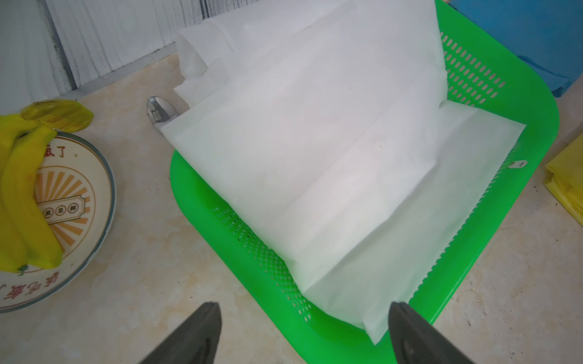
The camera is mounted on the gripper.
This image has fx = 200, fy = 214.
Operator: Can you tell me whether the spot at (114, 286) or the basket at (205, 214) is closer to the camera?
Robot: The basket at (205, 214)
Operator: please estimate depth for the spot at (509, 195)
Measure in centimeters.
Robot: 19.3 centimeters
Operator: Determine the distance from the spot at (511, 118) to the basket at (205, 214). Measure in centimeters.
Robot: 36.7 centimeters
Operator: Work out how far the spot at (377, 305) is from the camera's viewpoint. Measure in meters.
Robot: 0.169 meters
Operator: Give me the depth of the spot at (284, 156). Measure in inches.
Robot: 7.3 inches
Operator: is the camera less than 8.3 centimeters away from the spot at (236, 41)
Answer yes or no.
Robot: No
